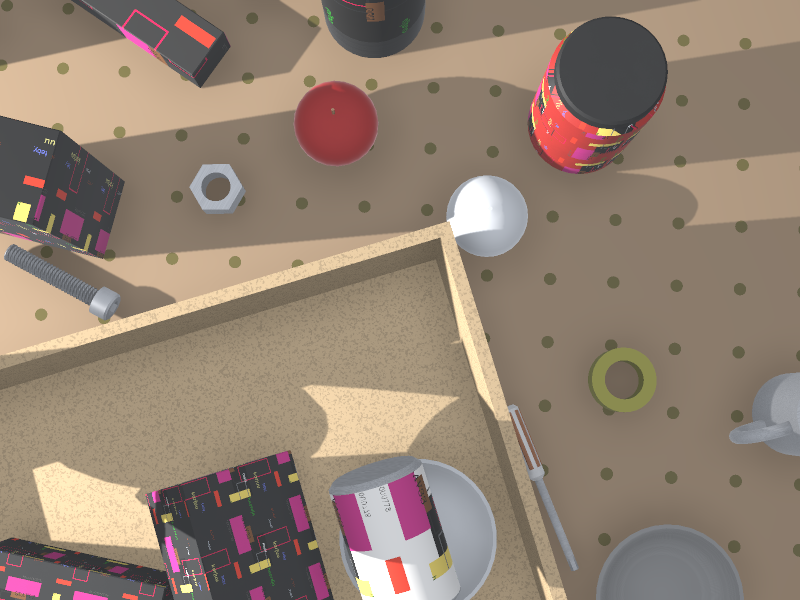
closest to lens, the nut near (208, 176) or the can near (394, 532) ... can
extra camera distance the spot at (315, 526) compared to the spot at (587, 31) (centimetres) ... 11.3
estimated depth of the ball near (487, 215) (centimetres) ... 82.6
